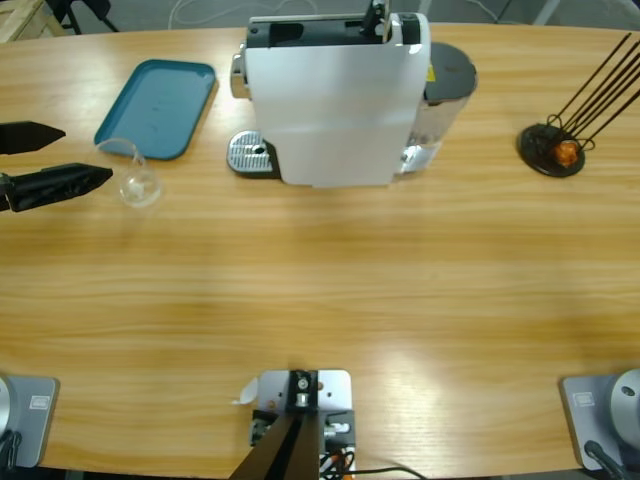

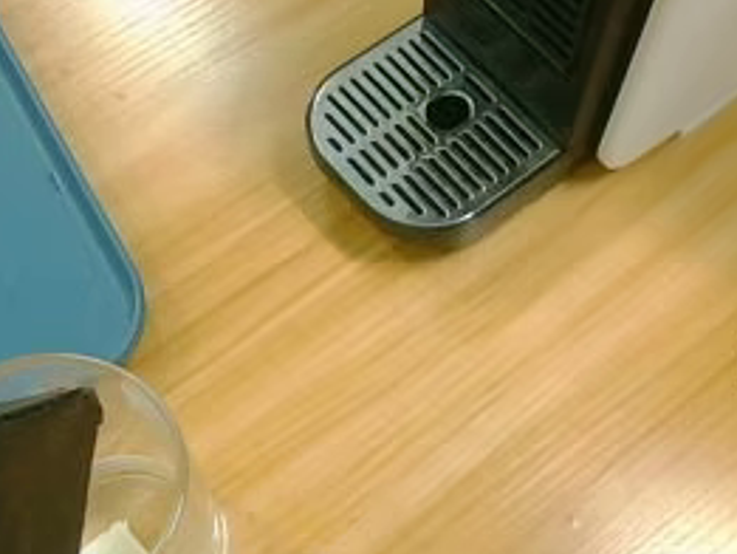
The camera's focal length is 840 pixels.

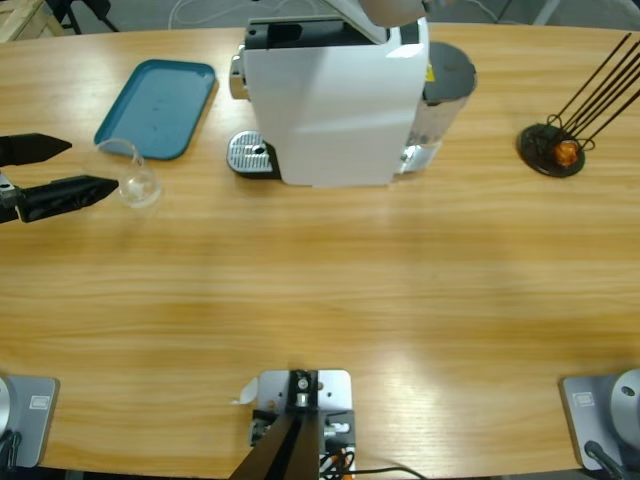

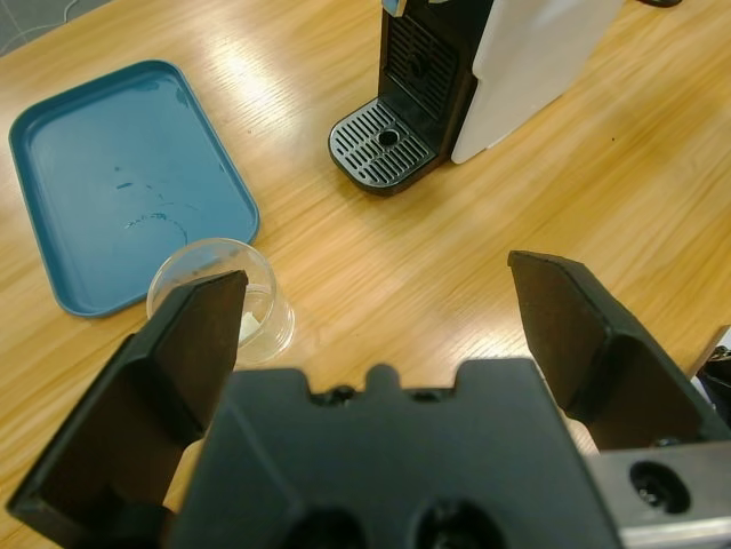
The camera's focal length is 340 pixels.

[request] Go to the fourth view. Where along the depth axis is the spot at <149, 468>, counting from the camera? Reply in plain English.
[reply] Its depth is about 7.5 cm.
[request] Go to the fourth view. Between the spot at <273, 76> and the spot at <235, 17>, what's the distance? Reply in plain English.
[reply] ~9.9 cm
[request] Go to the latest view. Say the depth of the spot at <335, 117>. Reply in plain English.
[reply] About 34.4 cm.
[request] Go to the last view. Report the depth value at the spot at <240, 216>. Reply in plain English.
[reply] 30.3 cm, roughly.
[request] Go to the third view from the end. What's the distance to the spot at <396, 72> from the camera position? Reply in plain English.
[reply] Its depth is about 35.0 cm.
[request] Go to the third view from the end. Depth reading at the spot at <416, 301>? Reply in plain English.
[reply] Its depth is about 33.0 cm.
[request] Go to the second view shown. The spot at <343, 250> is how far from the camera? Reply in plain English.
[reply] Looks like 34.2 cm.
